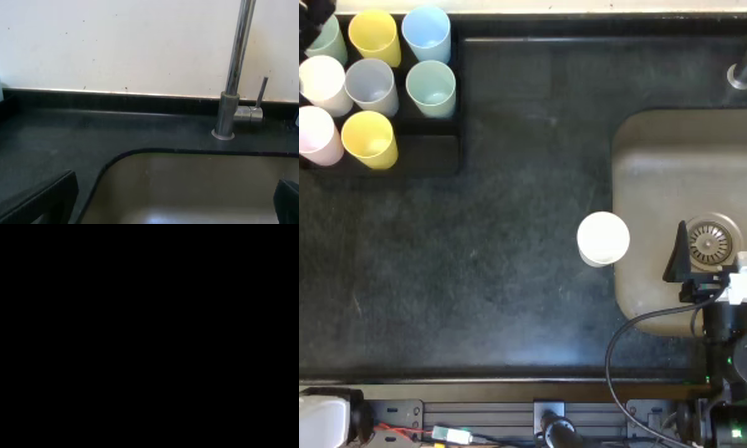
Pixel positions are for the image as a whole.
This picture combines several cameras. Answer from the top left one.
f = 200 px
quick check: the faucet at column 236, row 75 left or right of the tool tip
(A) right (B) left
(A)
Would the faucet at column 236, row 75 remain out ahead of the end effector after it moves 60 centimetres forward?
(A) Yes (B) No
(B)
